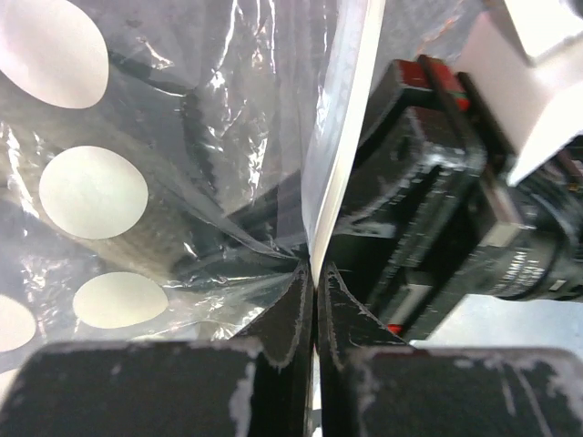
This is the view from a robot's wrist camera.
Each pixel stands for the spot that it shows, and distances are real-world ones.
The Euclidean distance from the point at (297, 338) to the point at (201, 244) measures 23 centimeters.
The z-distance from the camera to the point at (201, 244) is 30 centimeters.
The straight-line distance between the point at (382, 90) and the point at (29, 401) is 13 centimeters.
